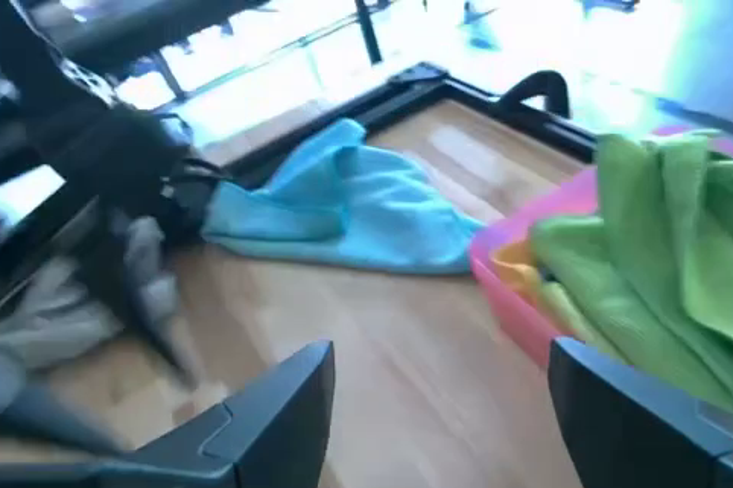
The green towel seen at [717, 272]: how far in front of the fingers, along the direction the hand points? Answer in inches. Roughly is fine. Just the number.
5

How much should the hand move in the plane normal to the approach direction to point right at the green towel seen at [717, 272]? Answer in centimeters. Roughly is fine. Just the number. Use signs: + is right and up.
+15, -3

